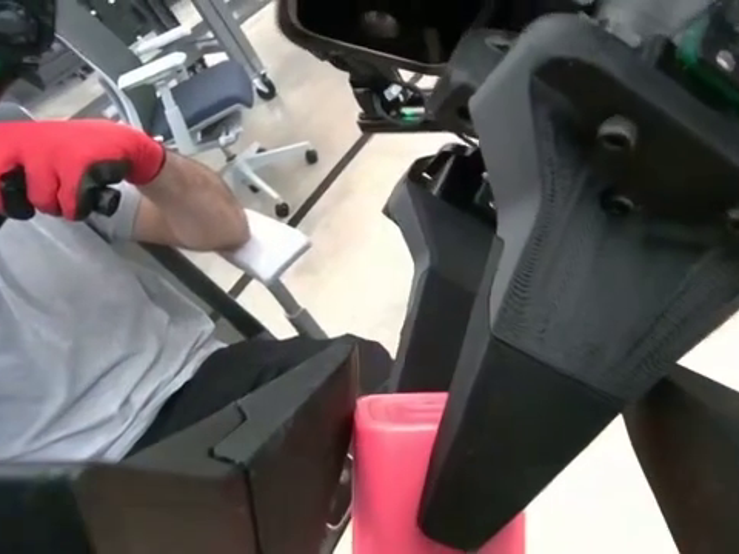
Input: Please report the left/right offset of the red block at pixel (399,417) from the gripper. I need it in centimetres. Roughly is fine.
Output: 2cm to the left
